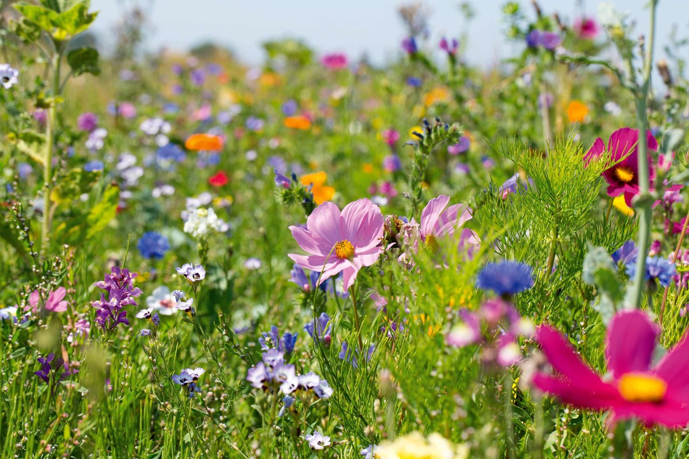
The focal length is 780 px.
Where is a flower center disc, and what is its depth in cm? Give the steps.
Position in the image: (641, 387)
Edges: (618, 385), (667, 389)
Size in pixels = √((667 − 618)² + (389 − 385)²) = 49 px
Actual size ≈ 1.8 cm
Distance from the camera = focal length × actual size / size in pixels = 780 × 1.8 / 49 = 28.7 cm
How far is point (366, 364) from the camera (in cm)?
39.4
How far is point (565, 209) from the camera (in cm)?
41.2
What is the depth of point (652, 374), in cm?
29.0
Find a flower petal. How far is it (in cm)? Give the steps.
Position in the image: (630, 342)
Edges: (619, 377), (638, 310)
Size in pixels = √((638 − 619)² + (377 − 310)²) = 70 px
Actual size ≈ 2.6 cm
Distance from the camera = focal length × actual size / size in pixels = 780 × 2.6 / 70 = 29.0 cm
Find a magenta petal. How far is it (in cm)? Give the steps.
Position in the image: (578, 392)
Edges: (531, 380), (619, 401)
Size in pixels = √((619 − 531)² + (401 − 380)²) = 90 px
Actual size ≈ 3.2 cm
Distance from the camera = focal length × actual size / size in pixels = 780 × 3.2 / 90 = 27.7 cm
